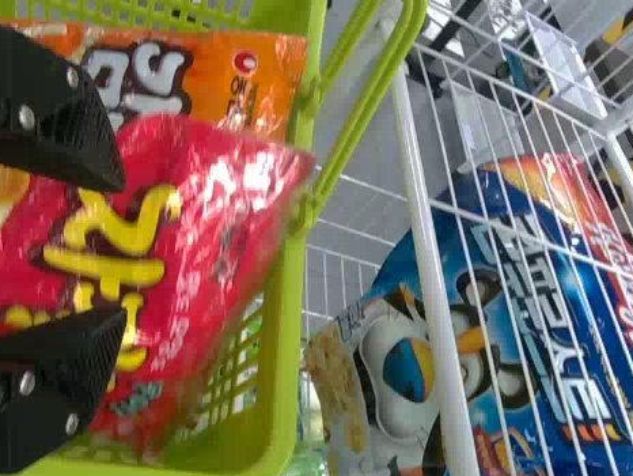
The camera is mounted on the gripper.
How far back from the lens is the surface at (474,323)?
Somewhere near 41.5 centimeters.
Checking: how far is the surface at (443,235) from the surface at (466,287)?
They're about 5.1 centimeters apart.
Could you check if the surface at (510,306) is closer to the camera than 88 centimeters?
yes
